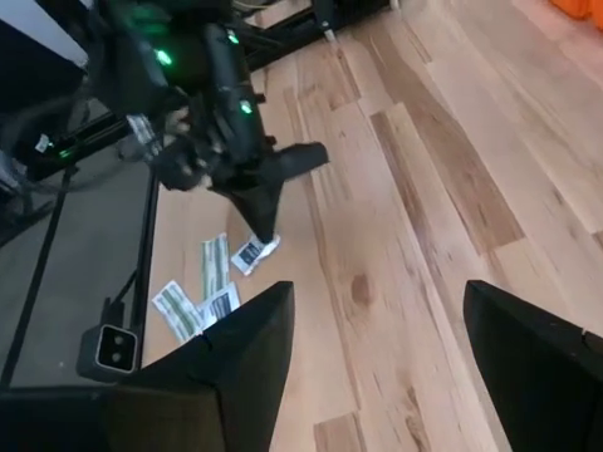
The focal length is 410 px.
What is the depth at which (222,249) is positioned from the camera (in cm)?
48.3

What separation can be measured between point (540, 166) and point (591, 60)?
14.5 centimetres

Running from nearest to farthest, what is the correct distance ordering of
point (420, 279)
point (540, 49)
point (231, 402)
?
point (231, 402) < point (420, 279) < point (540, 49)

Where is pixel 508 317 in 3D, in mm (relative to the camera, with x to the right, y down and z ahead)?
(42, 18, 78)

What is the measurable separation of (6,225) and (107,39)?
9.552 feet

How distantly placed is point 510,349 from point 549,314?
0.42 inches

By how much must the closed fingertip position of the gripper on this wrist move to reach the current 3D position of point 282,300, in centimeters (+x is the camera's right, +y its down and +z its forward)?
(-2.7, -0.2, -1.6)

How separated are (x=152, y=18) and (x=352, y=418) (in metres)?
0.340

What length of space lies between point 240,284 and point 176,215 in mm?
168

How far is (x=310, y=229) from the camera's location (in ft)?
1.449

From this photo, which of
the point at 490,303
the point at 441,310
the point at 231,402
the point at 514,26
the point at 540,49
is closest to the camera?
the point at 231,402

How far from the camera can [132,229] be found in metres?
0.616

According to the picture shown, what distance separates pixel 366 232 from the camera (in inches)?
15.96

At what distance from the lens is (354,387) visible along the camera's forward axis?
1.083ft

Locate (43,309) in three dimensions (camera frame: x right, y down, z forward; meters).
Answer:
(-1.234, 0.403, 2.088)

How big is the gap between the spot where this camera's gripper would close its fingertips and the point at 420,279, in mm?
261

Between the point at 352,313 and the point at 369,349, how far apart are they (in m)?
0.038

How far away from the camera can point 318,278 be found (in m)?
0.403

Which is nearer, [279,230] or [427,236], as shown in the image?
[427,236]

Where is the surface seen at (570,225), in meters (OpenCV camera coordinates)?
(0.224, 0.000, 0.315)

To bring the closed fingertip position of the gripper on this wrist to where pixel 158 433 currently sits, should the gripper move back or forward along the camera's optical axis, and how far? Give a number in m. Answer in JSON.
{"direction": "back", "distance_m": 0.062}

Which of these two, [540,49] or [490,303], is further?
[540,49]

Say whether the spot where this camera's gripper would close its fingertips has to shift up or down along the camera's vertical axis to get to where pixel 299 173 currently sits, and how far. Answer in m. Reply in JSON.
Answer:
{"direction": "up", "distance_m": 0.062}

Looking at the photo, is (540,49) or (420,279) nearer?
(420,279)

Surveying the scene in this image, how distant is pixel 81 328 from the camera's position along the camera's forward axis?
6.186ft

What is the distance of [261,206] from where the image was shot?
0.407 meters

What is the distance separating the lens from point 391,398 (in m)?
0.312
